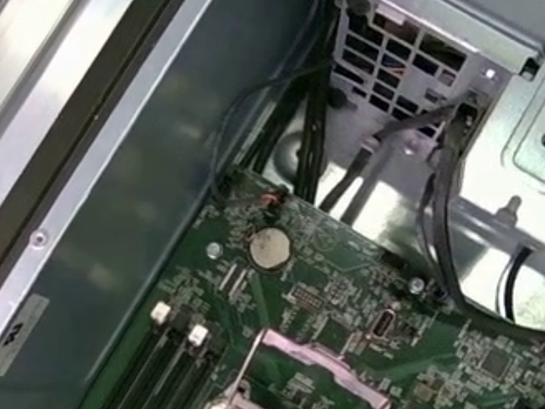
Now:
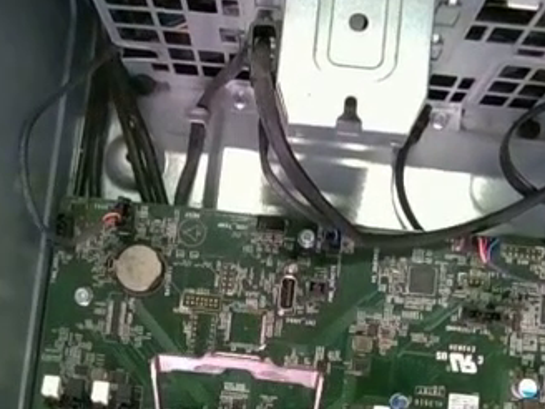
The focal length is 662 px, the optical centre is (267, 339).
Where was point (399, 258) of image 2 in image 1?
[485, 336]
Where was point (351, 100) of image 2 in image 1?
[516, 199]
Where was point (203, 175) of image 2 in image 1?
[352, 194]
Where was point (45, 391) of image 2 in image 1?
[154, 314]
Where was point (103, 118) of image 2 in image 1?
[291, 112]
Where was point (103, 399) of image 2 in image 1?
[198, 341]
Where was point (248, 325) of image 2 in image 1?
[337, 334]
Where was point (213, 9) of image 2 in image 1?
[432, 72]
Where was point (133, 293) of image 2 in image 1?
[256, 266]
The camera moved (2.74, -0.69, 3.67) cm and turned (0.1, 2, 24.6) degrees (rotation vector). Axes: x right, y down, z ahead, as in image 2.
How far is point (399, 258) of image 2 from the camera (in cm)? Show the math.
Same point in image 1: (485, 336)
Lens distortion: small
With the camera's turn undone = (485, 336) rotated by (-0.1, -2, -24.6) degrees = (440, 252)
Shift in x = 440 − 399 = 41 px
Pixels from centre = 440 − 267 = 173 px
Depth = (focal length × move right − pixels from centre × move ahead) / shift = (662 × 2.74 − 173 × 3.67) / 41 = (1813.88 − 634.91) / 41 = 1178.97 / 41 = 28.8 cm
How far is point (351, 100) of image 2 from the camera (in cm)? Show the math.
Same point in image 1: (516, 199)
Lens distortion: small
With the camera's turn undone = (516, 199) rotated by (-0.1, -2, -24.6) degrees = (411, 117)
Shift in x = 411 − 351 = 60 px
Pixels from centre = 411 − 267 = 144 px
Depth = (focal length × move right − pixels from centre × move ahead) / shift = (662 × 2.74 − 144 × 3.67) / 60 = (1813.88 − 528.48) / 60 = 1285.4 / 60 = 21.4 cm
